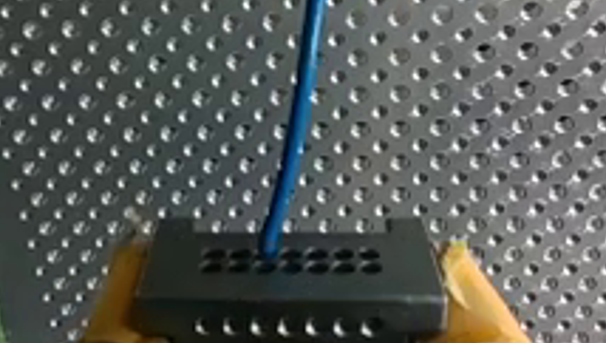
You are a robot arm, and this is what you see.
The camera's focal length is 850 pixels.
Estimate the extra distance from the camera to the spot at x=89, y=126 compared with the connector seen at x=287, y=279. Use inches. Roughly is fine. About 13 inches
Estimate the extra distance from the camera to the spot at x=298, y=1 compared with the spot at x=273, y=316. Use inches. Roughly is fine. About 11 inches
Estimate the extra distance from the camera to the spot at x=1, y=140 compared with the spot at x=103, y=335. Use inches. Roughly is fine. About 13 inches
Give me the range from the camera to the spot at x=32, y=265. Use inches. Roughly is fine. About 20 inches
